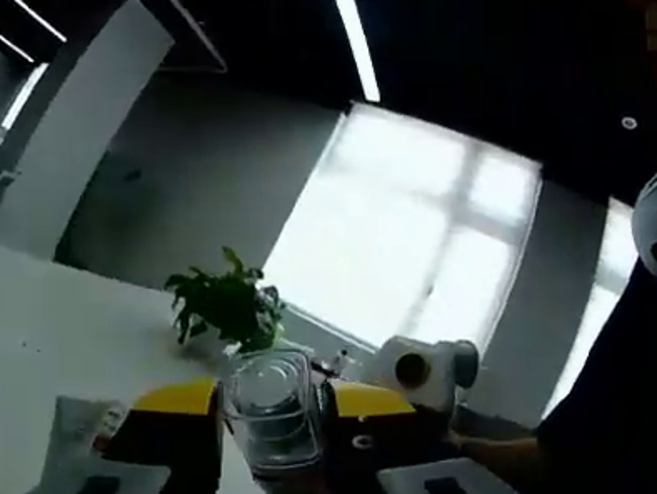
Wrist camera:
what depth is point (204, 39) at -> 270.8 centimetres
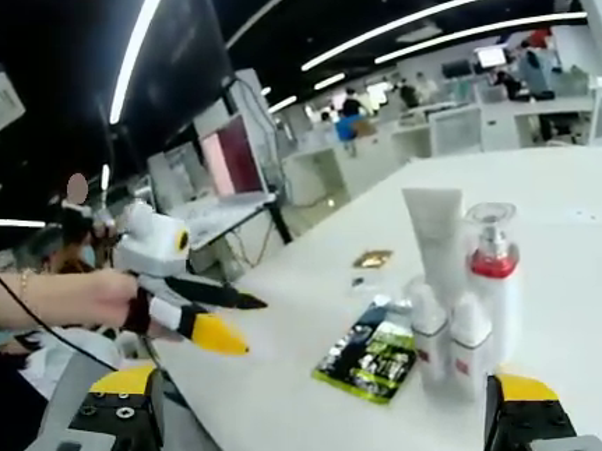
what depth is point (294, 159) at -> 386.8 centimetres
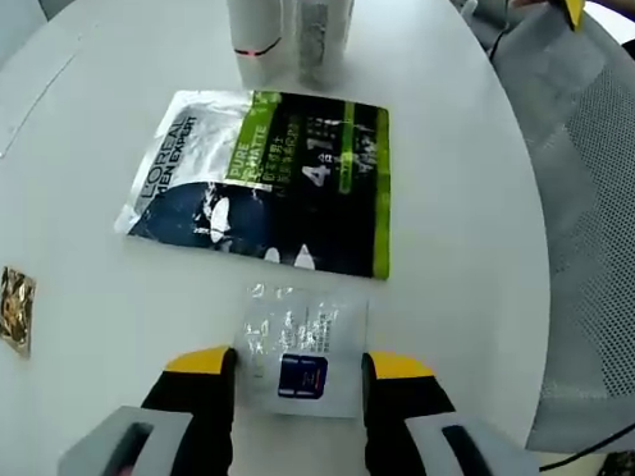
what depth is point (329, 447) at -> 11.0 centimetres
